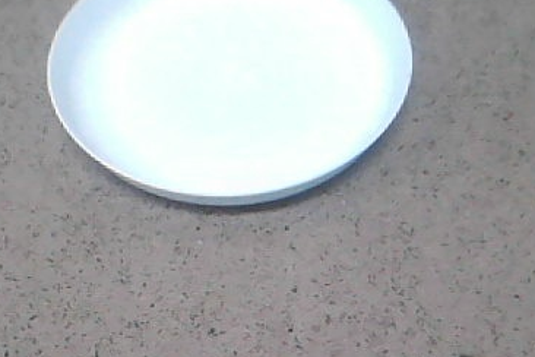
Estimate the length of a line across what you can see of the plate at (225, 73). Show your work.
Actual size ≈ 18.3 cm
Edge pixels: (48, 73), (411, 73)
Apparent size = 411 - 48 = 363 px
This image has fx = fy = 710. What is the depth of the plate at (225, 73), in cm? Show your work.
Distance from the camera = focal length * actual size / apparent size = 710 * 18.3 / 363 = 35.8 cm
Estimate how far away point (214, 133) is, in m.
0.365
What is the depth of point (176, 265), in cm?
32.5
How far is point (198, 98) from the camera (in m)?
0.380
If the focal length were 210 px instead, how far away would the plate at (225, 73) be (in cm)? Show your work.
Distance from the camera = focal length * actual size / apparent size = 210 * 18.3 / 363 = 10.6 cm
